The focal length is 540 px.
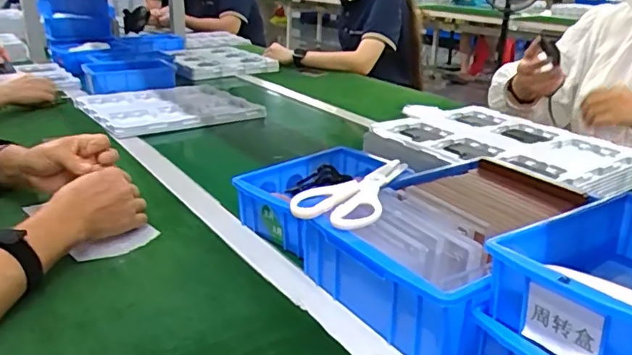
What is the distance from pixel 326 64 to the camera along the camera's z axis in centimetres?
177.1

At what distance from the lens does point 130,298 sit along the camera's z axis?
0.53 m

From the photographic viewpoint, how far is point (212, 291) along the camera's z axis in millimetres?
541

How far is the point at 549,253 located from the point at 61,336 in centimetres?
41.7

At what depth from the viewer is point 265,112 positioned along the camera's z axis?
120.8cm

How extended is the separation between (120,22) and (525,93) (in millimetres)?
1772

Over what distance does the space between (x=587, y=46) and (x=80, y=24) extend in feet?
5.15

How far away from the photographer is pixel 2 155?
71.7 cm

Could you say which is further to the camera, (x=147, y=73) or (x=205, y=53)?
(x=205, y=53)

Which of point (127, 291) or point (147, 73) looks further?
point (147, 73)

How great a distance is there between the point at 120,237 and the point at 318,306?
269 millimetres

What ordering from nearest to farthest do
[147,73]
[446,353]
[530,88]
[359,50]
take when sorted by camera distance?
[446,353] < [530,88] < [147,73] < [359,50]

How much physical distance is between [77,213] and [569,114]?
1036mm

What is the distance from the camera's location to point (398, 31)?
176.4 cm

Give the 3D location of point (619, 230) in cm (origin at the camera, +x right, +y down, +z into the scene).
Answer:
(27.8, 4.9, 50.0)

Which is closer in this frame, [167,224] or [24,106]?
[167,224]

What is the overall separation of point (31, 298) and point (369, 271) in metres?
0.32

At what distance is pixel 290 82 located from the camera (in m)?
1.73

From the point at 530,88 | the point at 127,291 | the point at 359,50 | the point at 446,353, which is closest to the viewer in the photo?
the point at 446,353

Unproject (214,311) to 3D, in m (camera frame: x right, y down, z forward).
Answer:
(-0.095, 0.125, 0.508)

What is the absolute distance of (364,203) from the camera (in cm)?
53.6

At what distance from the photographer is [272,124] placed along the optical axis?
4.051ft

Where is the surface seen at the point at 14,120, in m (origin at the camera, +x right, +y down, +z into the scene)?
(-0.648, -0.122, 1.168)
